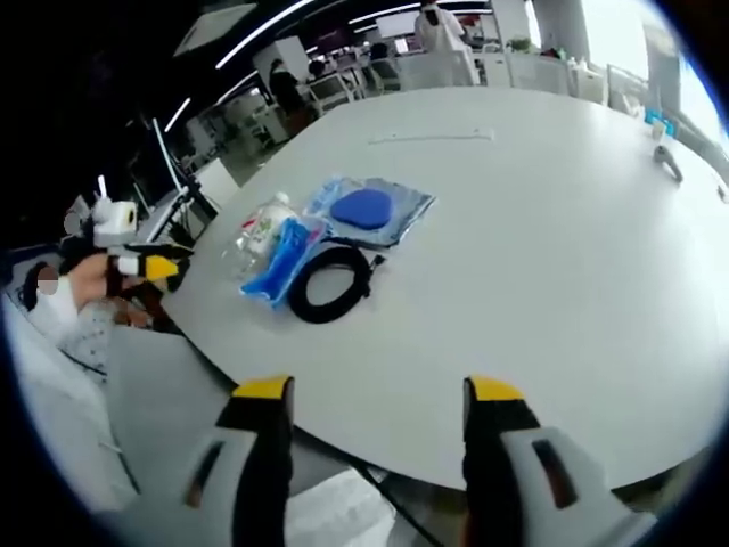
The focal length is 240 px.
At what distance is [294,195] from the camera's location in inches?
19.04

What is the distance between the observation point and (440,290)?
0.805 ft

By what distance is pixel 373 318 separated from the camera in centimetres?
25.1

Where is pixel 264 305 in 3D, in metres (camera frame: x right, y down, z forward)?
(-0.155, 0.045, 0.314)

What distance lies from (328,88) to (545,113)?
2627mm

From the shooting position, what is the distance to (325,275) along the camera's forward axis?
12.22 inches

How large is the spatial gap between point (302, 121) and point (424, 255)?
371.7cm

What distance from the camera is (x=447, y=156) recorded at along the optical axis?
0.396 metres

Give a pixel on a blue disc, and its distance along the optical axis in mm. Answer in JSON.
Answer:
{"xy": [369, 207], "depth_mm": 347}

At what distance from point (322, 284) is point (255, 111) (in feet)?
17.490

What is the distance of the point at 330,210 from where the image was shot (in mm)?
376

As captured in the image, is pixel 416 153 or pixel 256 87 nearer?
pixel 416 153

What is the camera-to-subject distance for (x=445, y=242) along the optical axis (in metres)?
0.280

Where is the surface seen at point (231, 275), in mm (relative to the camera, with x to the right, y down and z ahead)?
(-265, 1, 389)

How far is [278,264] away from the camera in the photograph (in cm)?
29.2

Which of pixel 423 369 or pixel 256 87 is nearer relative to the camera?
pixel 423 369

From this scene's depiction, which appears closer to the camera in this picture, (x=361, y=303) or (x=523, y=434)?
(x=523, y=434)

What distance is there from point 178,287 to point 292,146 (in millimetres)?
622
